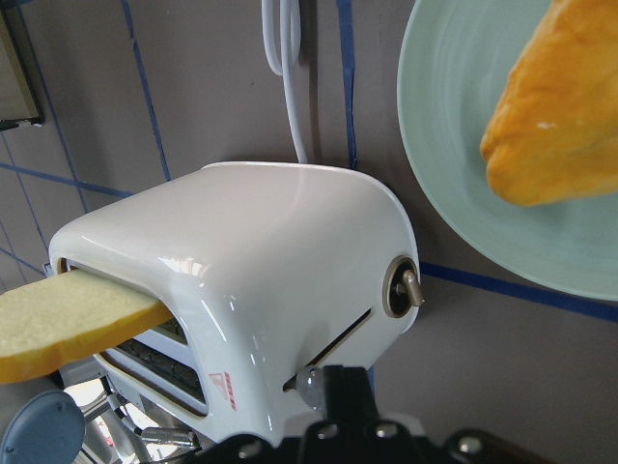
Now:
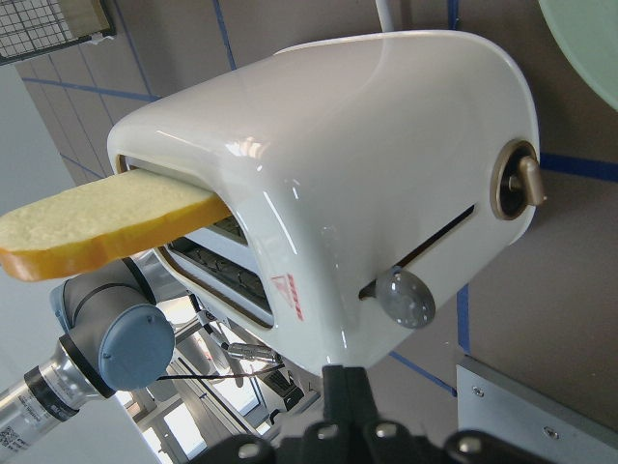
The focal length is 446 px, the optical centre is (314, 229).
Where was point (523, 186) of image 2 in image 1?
[407, 291]
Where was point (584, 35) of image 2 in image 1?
[442, 186]
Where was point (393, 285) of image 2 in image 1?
[309, 380]
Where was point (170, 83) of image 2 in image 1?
[98, 172]
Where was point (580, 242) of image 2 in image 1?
[454, 330]
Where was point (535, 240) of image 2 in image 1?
[422, 328]
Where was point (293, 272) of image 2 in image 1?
[229, 370]
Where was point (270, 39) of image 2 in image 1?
[202, 150]
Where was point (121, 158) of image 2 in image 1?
[63, 260]
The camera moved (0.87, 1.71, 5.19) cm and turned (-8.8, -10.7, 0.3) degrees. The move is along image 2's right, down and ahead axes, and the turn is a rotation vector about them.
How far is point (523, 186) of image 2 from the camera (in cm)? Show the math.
In image 1: (407, 291)
Lens distortion: small
With the camera's turn undone = (407, 291) rotated by (8.8, 10.7, -0.3) degrees = (497, 223)
Shift in y = 223 - 186 = 37 px
Pixels from centre = 223 - 229 = -6 px
Depth = (focal length * move down - pixels from centre * move ahead) / shift = (446 * 1.71 - (-6) * 5.19) / 37 = (762.66 - (-31.14)) / 37 = 793.8 / 37 = 21.5 cm
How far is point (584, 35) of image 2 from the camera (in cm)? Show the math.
In image 1: (442, 186)
Lens distortion: small
With the camera's turn undone = (442, 186) rotated by (8.8, 10.7, -0.3) degrees = (543, 108)
Shift in y = 108 - 35 = 73 px
Pixels from centre = 108 - 229 = -121 px
Depth = (focal length * move down - pixels from centre * move ahead) / shift = (446 * 1.71 - (-121) * 5.19) / 73 = (762.66 - (-627.99)) / 73 = 1390.65 / 73 = 19.1 cm
